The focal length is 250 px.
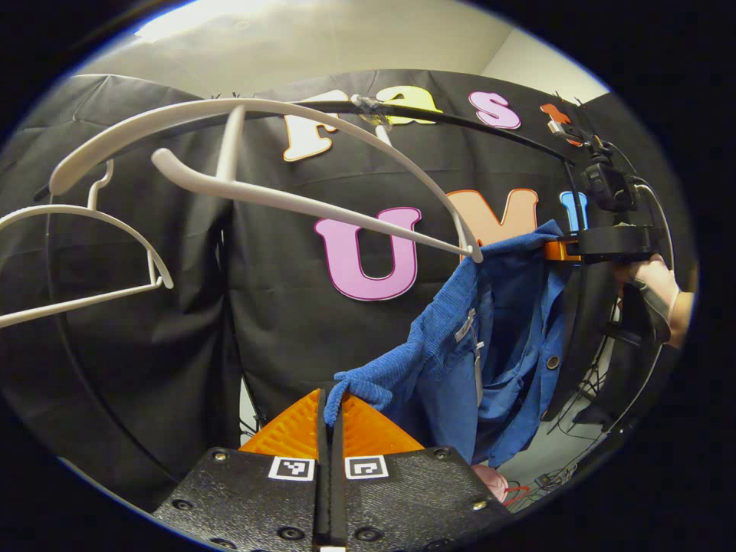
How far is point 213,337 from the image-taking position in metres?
0.633

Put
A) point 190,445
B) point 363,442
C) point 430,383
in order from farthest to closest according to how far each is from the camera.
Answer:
point 190,445 → point 430,383 → point 363,442

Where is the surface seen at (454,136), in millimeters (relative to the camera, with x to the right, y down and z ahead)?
(287, -481, 614)

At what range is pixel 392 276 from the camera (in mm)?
703

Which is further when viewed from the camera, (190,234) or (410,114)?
(190,234)

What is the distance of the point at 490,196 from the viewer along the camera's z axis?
0.618 metres

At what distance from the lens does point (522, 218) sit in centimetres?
61.2

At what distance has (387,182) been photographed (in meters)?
0.651

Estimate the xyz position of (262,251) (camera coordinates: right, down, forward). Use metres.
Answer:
(-0.347, -0.096, 0.755)

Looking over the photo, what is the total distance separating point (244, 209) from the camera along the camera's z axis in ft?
2.466

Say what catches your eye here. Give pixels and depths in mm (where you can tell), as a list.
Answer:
- white plastic hanger (268, 172)
- curved black metal rail (475, 126): 236 mm

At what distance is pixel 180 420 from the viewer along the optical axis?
0.409 meters

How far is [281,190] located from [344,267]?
0.347 metres

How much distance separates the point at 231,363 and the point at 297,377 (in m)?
0.240

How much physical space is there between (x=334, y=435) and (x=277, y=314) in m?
0.743

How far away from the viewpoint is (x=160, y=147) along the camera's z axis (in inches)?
17.18

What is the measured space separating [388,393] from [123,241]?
644 mm

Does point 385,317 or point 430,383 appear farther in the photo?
point 385,317
